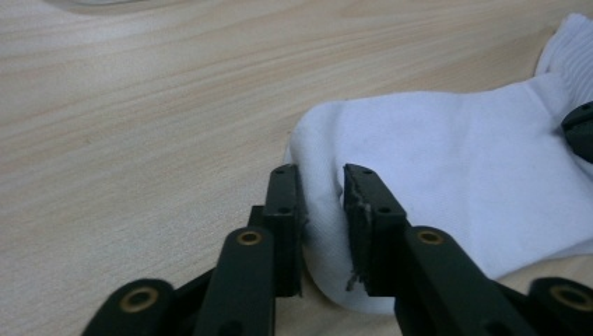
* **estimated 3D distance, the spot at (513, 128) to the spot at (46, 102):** 20 centimetres
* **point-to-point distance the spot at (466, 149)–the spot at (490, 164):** 1 centimetre
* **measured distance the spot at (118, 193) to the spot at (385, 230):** 9 centimetres
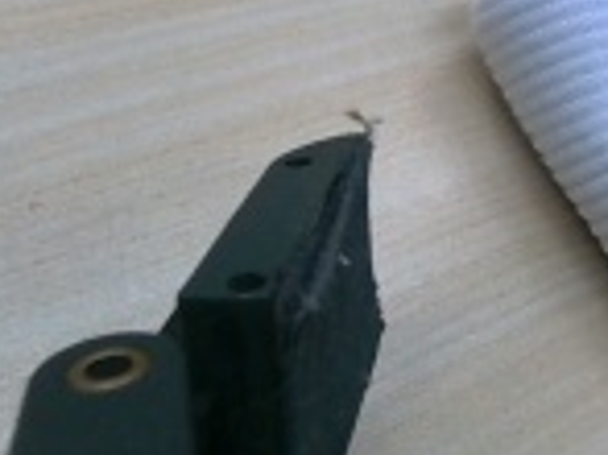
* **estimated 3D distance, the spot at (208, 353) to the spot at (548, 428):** 8 centimetres
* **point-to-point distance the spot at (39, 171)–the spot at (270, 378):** 8 centimetres
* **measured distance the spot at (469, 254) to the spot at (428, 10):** 5 centimetres
